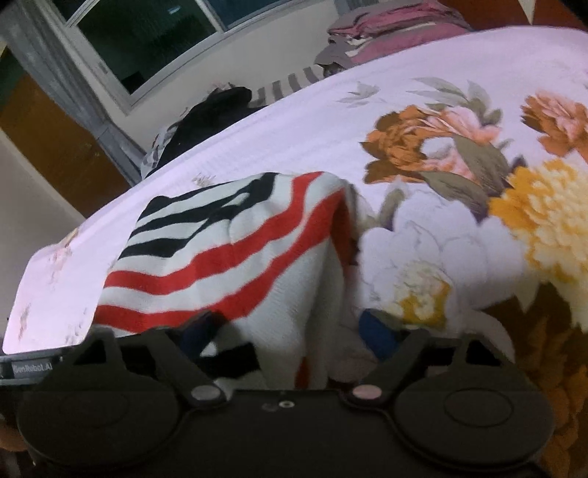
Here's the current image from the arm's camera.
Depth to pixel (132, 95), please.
roughly 146.4 cm

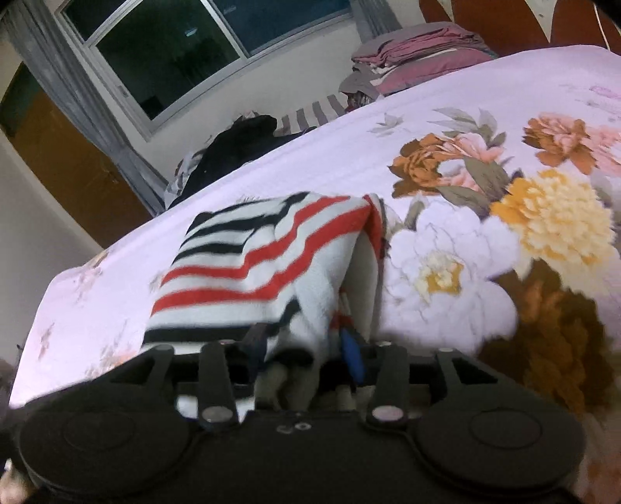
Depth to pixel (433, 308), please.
roughly 18.0 cm

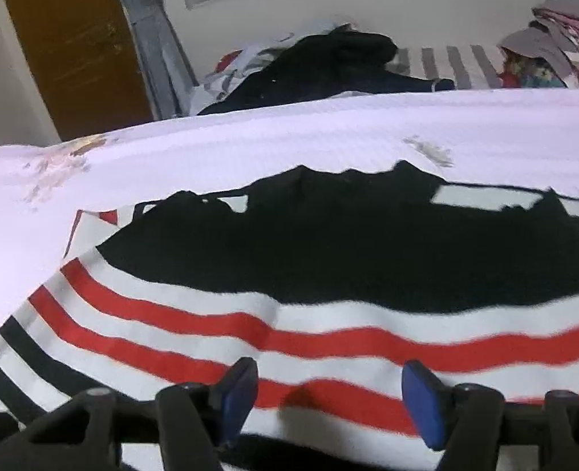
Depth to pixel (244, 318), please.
roughly 22.8 cm

